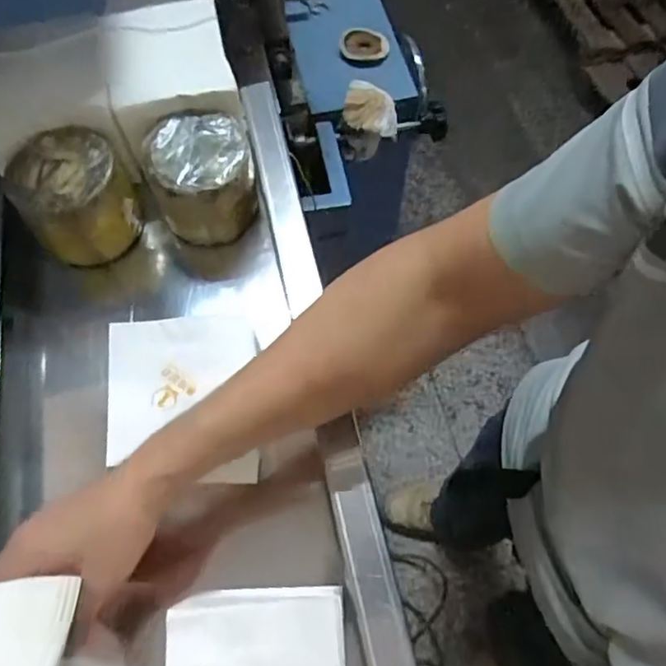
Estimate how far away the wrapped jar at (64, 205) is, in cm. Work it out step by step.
Edges: (35, 135), (120, 259)
Actual size ≈ 13.7 cm
Size in pixels = √((120 − 35)² + (259 − 135)²) = 150 px
Focal length ≈ 610 px
Depth = focal length × actual size ÷ size in pixels = 610 × 13.7 ÷ 150 = 55.7 cm
